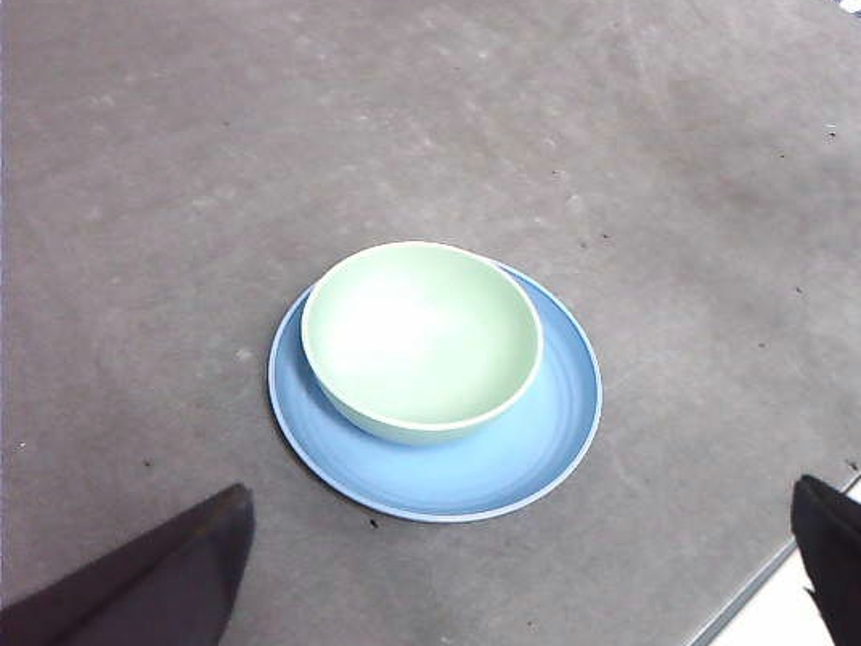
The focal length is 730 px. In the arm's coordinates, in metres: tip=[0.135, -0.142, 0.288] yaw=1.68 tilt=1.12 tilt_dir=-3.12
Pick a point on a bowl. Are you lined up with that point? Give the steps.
Bowl: at (421, 333)
Going straight down, the gripper lands: below the image
Error right in the image: about -0.023 m
Error up in the image: about 0.265 m
Image right, in the arm's axes = (cos(yaw), sin(yaw)) = (cos(1.68), sin(1.68)) = (-0.109, 0.994)
Image up, in the arm's axes = (-sin(yaw), cos(yaw)) = (-0.994, -0.109)
Move = error right * image right + error up * image up = -0.023 * (-0.109, 0.994) + 0.265 * (-0.994, -0.109) = (-0.261, -0.052) m
Goal = tip + move = (0.135, -0.142) + (-0.261, -0.052) = (-0.126, -0.194) m
Distance to move = sqrt((-0.261)^2 + (-0.052)^2) = 0.266 m
Lined up (within 0.02 m)? 0.266 >= 0.02, so no
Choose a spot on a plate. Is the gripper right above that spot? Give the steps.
Plate: at (546, 423)
Going straight down, the gripper lands: below the image
Error right in the image: about 0.062 m
Error up in the image: about 0.205 m
Image right, in the arm's axes = (cos(yaw), sin(yaw)) = (cos(1.68), sin(1.68)) = (-0.109, 0.994)
Image up, in the arm's axes = (-sin(yaw), cos(yaw)) = (-0.994, -0.109)
Move = error right * image right + error up * image up = 0.062 * (-0.109, 0.994) + 0.205 * (-0.994, -0.109) = (-0.211, 0.039) m
Goal = tip + move = (0.135, -0.142) + (-0.211, 0.039) = (-0.076, -0.103) m
Distance to move = sqrt((-0.211)^2 + 0.039^2) = 0.215 m
Lined up (within 0.02 m)? 0.215 >= 0.02, so no
